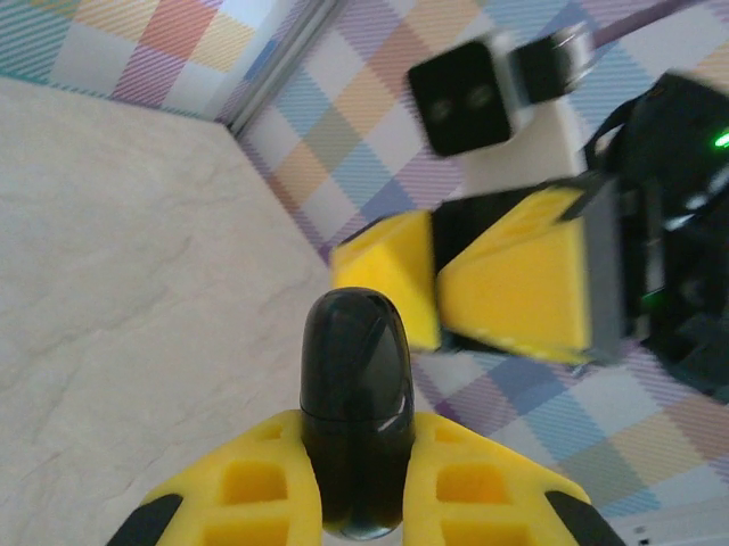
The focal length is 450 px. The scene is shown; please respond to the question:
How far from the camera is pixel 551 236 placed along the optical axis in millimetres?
110

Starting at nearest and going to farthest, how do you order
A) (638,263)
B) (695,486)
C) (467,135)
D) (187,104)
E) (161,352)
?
1. (638,263)
2. (467,135)
3. (161,352)
4. (695,486)
5. (187,104)

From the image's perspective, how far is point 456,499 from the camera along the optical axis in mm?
69

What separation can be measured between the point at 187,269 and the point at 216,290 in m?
0.04

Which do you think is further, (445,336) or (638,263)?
(445,336)

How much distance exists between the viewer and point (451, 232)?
0.19m

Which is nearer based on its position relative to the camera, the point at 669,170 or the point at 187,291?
the point at 669,170

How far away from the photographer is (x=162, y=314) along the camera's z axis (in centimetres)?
44.9

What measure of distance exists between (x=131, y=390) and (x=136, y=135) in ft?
1.26

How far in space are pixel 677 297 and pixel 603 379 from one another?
50.7 centimetres

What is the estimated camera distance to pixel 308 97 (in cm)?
81.1

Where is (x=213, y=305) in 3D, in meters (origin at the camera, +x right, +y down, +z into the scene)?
(-0.164, 0.035, 0.508)

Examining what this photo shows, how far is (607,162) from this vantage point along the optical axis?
0.22 metres

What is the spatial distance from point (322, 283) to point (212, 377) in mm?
291

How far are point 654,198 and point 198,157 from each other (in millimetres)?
649

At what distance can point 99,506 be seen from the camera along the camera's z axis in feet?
1.01

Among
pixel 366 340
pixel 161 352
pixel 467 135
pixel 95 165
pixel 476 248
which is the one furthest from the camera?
pixel 95 165

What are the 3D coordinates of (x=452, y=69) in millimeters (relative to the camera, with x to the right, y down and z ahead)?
(38, -82, 177)

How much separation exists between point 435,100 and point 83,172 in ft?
1.52

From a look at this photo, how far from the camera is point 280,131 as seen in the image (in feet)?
2.77

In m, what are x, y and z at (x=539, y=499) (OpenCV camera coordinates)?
(0.024, 0.030, 0.059)

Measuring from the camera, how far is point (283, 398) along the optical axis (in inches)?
19.37

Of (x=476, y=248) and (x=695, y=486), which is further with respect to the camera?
(x=695, y=486)
